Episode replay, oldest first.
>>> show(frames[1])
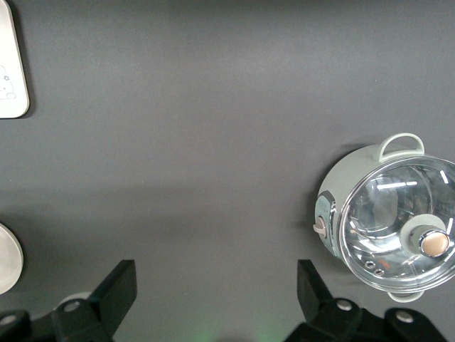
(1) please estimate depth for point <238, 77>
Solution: That's 52.2cm.
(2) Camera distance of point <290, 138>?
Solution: The camera is 54.8cm from point <290, 138>.
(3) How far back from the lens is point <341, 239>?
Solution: 45.9cm from the camera.
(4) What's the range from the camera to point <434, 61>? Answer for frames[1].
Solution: Looks like 51.2cm.
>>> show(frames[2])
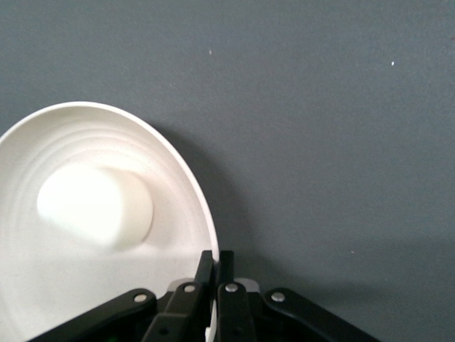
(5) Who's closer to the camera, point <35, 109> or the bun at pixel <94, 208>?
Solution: The closer one is the bun at pixel <94, 208>.
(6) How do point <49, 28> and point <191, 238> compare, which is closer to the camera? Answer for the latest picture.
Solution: Point <191, 238> is in front.
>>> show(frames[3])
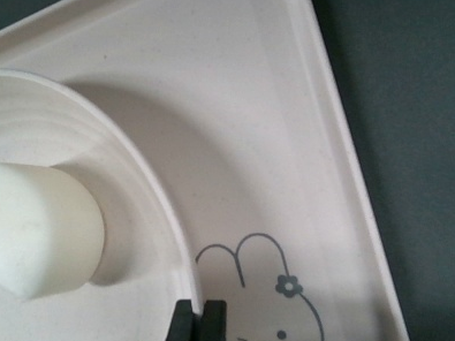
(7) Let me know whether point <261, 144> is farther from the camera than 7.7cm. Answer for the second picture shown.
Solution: Yes.
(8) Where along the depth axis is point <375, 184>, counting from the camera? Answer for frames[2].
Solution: 16.0cm from the camera.
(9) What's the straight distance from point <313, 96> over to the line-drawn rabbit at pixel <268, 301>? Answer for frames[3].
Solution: Best guess: 8.2cm.
